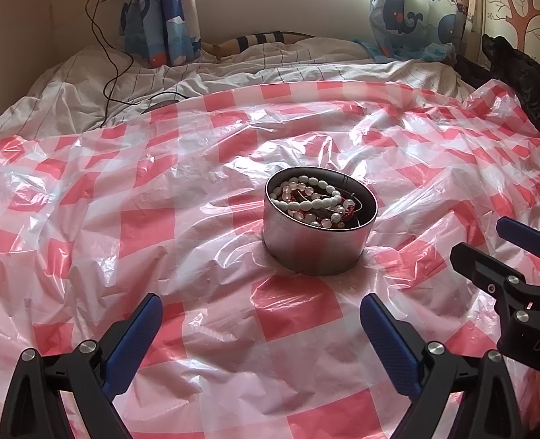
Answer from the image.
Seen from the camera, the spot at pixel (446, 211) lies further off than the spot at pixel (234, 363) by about 71 mm.
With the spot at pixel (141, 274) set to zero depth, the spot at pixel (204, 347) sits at -28 mm.
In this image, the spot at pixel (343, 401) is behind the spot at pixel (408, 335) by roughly 50 mm.
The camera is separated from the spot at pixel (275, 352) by 145 mm.
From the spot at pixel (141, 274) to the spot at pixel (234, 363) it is 100 mm.
